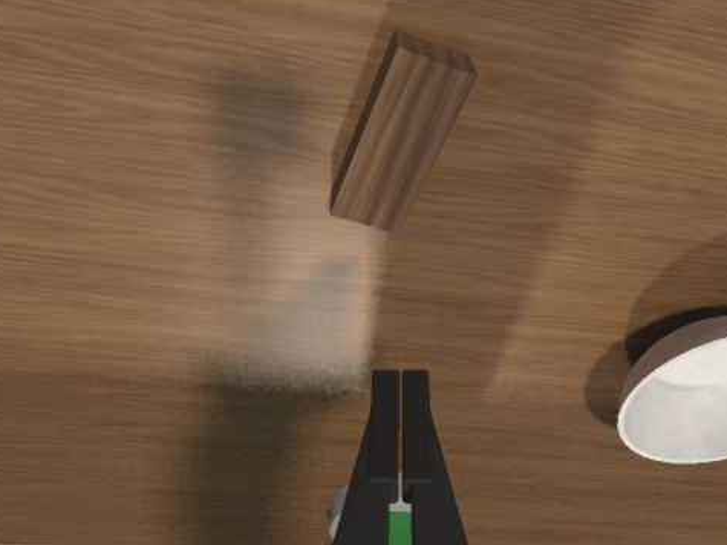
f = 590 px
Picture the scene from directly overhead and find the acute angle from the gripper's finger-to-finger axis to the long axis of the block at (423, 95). ~68°.
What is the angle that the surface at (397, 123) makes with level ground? ~0°.
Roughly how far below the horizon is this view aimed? ~47°.
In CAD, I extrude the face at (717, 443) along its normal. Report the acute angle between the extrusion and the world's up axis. ~65°.
